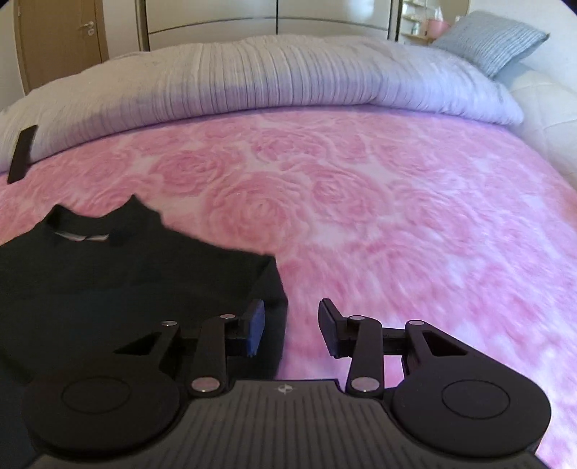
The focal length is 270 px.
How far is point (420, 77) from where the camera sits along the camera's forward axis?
48.5 centimetres

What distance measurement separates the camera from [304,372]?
16.3 cm

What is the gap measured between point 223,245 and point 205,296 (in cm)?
6.8

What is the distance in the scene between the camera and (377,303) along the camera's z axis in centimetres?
20.1

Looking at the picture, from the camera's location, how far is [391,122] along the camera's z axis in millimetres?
471

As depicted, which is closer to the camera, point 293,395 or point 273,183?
point 293,395

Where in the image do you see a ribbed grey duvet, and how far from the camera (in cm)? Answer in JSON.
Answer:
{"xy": [252, 76], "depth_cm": 44.3}

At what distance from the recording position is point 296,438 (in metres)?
0.041

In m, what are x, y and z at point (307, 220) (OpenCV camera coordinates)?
(0.022, -0.024, 0.265)

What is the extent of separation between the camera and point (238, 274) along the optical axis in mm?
209

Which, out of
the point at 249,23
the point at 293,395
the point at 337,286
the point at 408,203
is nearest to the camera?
the point at 293,395

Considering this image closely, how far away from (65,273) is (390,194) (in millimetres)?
370

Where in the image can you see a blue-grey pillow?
(494, 40)

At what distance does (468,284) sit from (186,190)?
1.049ft

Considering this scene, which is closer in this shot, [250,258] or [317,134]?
[250,258]

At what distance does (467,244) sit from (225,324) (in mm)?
273

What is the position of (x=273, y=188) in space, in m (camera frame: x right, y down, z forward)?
(-0.014, -0.062, 0.300)

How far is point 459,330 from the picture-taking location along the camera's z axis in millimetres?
178

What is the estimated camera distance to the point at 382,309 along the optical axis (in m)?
0.197
